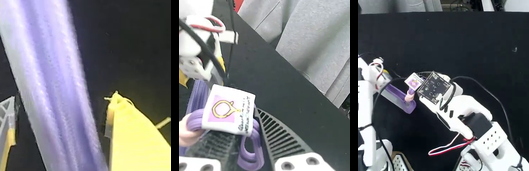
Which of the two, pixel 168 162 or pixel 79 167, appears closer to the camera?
pixel 168 162

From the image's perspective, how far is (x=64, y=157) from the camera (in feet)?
0.479

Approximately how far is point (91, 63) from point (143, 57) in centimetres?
4.4

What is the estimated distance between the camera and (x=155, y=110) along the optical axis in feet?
0.864

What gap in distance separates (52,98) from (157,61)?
0.440 ft

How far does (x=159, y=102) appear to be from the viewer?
26.2 cm

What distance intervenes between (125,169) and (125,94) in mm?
162

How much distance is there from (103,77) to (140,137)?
135 millimetres

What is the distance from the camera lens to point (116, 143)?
4.11 inches

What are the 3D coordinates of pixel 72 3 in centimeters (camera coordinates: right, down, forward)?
(-0.9, -6.2, 21.8)

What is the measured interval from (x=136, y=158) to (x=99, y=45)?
14.7 centimetres

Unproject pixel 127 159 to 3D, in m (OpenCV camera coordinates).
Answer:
(0.013, 0.023, 0.096)

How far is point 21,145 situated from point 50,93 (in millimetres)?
111

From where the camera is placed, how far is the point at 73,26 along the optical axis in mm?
223

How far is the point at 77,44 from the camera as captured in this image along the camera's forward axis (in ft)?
0.747

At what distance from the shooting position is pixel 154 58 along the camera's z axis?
0.818 ft

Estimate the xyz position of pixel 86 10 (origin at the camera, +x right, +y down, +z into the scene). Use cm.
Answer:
(0.1, -5.7, 22.3)

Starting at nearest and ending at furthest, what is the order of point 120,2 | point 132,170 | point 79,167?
point 132,170 < point 79,167 < point 120,2

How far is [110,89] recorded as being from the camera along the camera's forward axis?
246mm

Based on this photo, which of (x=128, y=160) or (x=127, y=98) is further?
(x=127, y=98)

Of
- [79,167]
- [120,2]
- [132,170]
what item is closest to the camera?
[132,170]

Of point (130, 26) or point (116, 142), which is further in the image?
point (130, 26)

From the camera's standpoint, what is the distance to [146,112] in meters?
0.262
